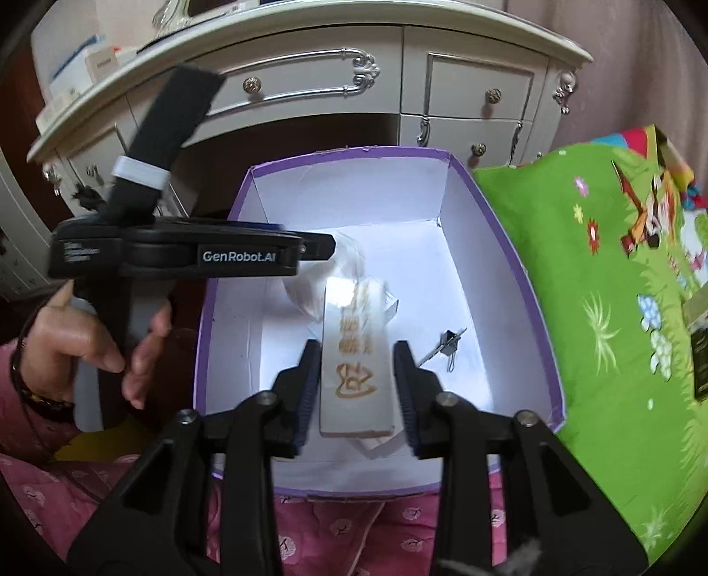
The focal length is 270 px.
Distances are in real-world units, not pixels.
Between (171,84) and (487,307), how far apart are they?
29.7 cm

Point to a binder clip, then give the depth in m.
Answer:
[447, 348], 0.273 m

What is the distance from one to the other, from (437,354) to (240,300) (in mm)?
209

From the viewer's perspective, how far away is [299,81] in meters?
0.33

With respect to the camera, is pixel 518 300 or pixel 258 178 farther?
pixel 258 178

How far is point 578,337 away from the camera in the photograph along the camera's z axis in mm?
151

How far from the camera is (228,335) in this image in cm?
21.6

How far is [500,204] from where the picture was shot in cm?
23.1

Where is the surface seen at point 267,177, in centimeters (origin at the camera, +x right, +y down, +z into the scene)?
(-10.6, -11.7, 29.3)

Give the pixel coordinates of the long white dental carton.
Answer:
[356,385]

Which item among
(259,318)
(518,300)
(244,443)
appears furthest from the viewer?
(259,318)

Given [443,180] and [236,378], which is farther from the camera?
[443,180]

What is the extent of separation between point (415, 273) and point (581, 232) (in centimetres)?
20.0

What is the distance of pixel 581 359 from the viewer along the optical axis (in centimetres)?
14.2

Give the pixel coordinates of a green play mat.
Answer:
(619, 310)

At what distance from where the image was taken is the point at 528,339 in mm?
175

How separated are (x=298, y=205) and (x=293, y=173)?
5.0 centimetres

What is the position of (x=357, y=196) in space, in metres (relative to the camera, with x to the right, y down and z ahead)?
(0.001, -0.103, 0.339)

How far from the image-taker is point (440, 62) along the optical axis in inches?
11.43

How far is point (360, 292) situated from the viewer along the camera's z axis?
13.1 centimetres
